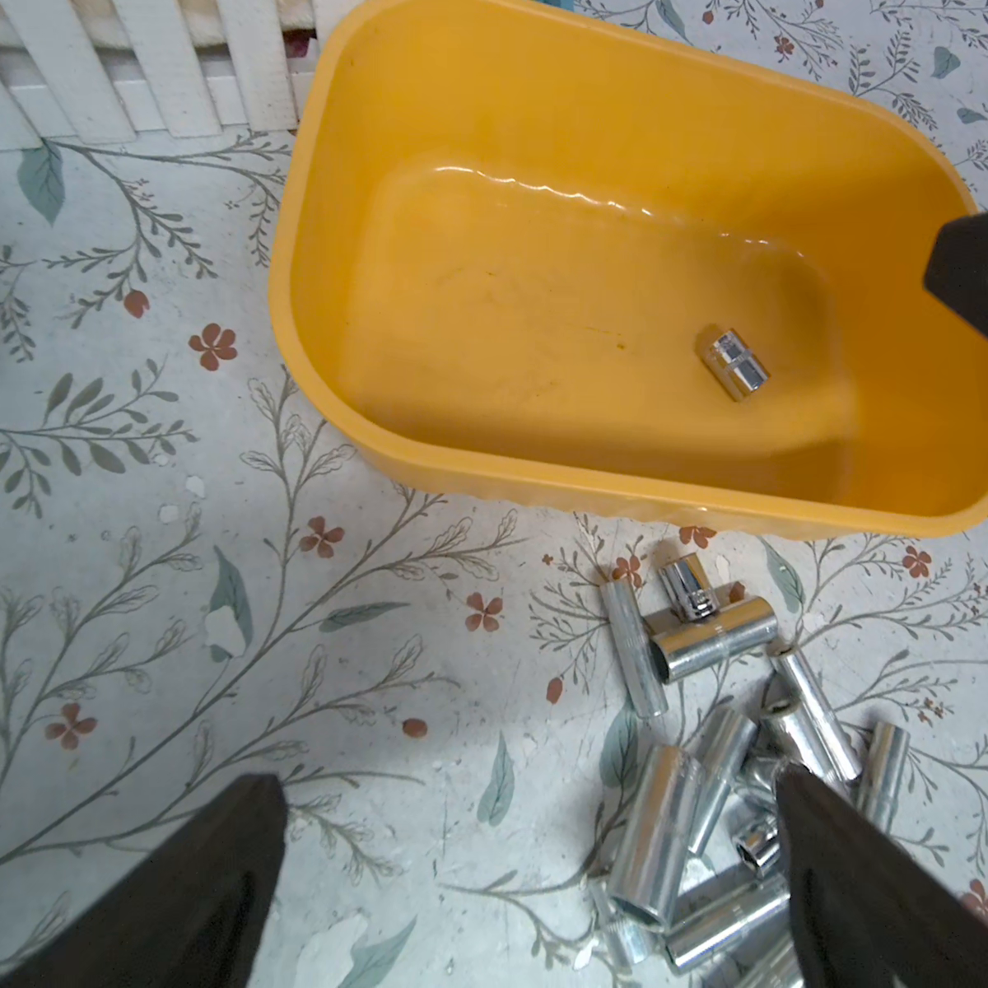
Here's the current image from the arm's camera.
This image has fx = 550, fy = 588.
Before approaching the shallow yellow plastic storage box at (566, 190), the arm must first move 0.4 inches right and 3.5 inches up.
Per the wrist feed, pointing the jaws at the metal socket at (654, 849) needs a move down.
Relative to the jaws, the side-to-side position of the metal socket at (654, 849) is 1.3 inches right.
